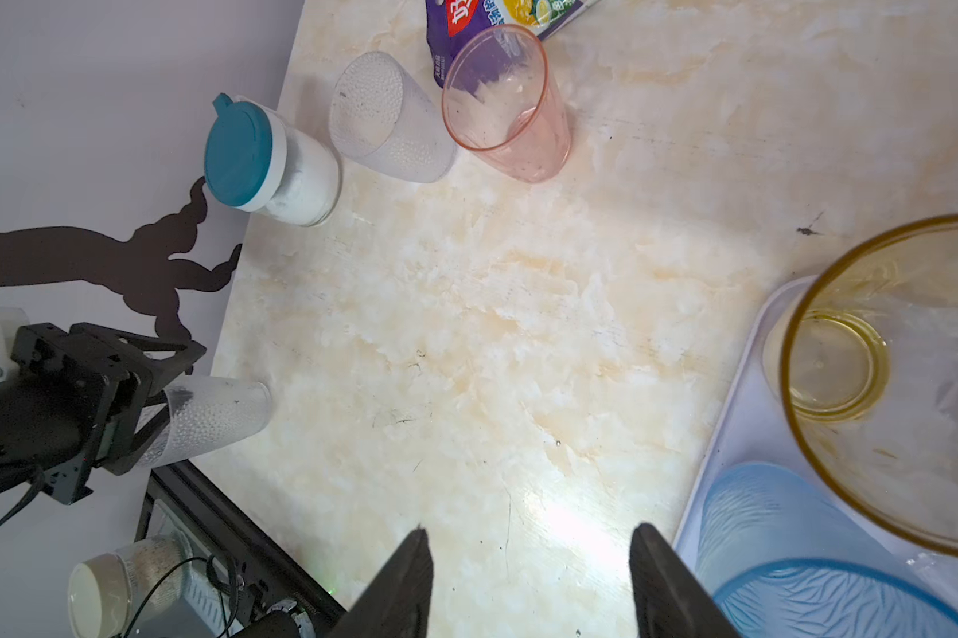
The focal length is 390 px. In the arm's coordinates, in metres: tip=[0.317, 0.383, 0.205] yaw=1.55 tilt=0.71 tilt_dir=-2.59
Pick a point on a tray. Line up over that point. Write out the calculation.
Tray: pixel (746, 417)
Going straight down, the gripper lands at: (641, 435)
Gap right in the image ≈ 0.064 m
Gap up in the image ≈ 0.013 m
Image right, in the arm's axes = (cos(yaw), sin(yaw)) = (cos(1.55), sin(1.55)) = (0.021, 1.000)
Image up, in the arm's axes = (-sin(yaw), cos(yaw)) = (-1.000, 0.021)
Move = gap right * image right + gap up * image up = 0.064 * (0.021, 1.000) + 0.013 * (-1.000, 0.021) = (-0.012, 0.064) m
Goal = tip + move = (0.317, 0.383) + (-0.012, 0.064) = (0.305, 0.447) m
Distance to move = sqrt((-0.012)^2 + 0.064^2) = 0.065 m
Lined up already (within 0.02 m)? 0.065 >= 0.02, so no
